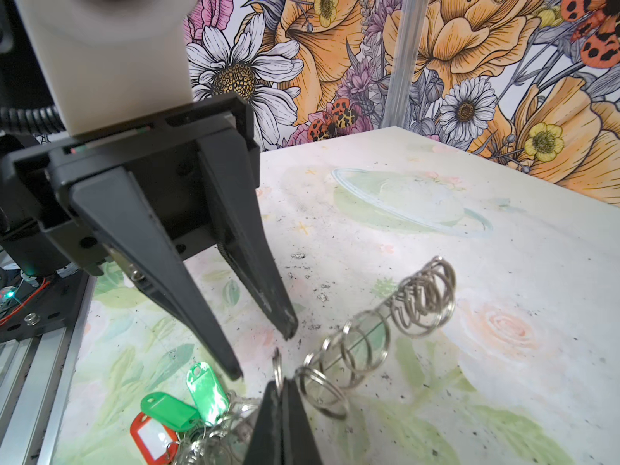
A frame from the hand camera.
Seen from the camera, point (181, 155) lies at a depth of 10.5 centimeters.
The camera is separated from point (502, 424) by 19.8 centimeters.
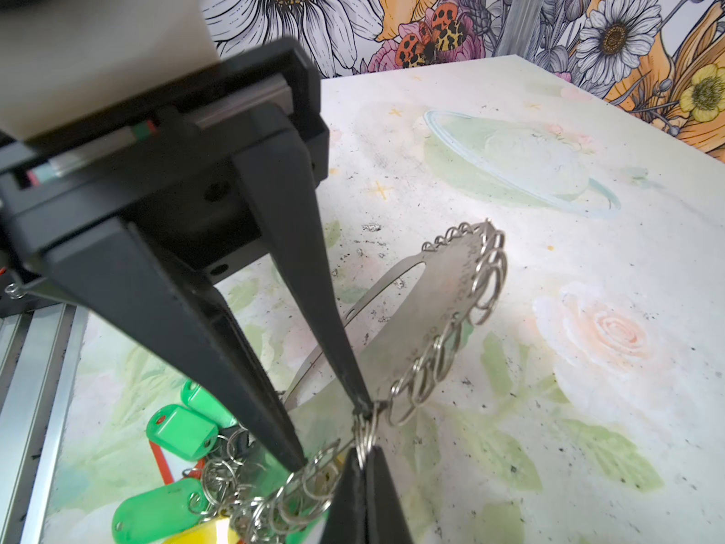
Seen from the camera, point (706, 242) lies at a depth of 30.2 centimeters.
The camera is separated from point (117, 386) by 20.6 centimeters.
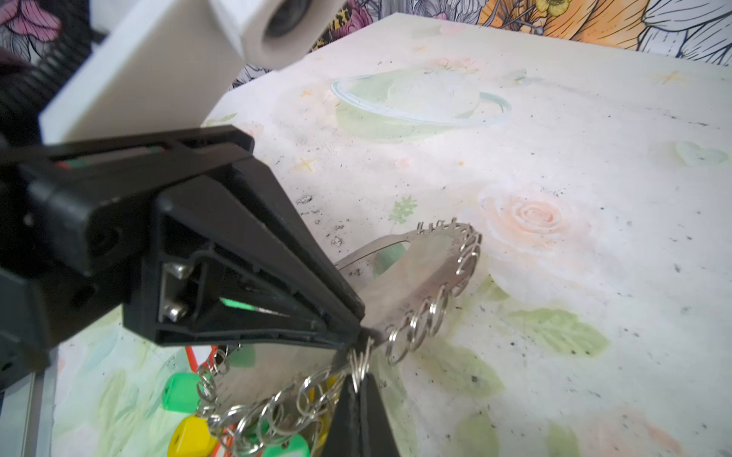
Seen from the camera, point (98, 433) lies at a depth of 17.7 centimeters.
The camera is separated from point (641, 107) by 27.5 centimeters.
